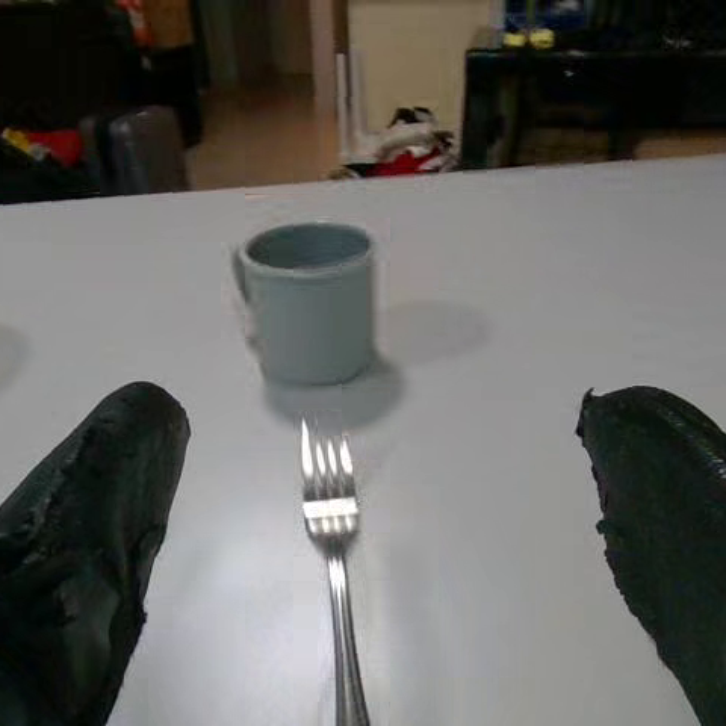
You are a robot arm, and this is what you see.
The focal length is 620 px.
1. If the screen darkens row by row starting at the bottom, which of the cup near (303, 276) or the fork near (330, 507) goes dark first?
the fork
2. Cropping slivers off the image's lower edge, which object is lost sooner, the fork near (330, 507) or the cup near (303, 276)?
the fork
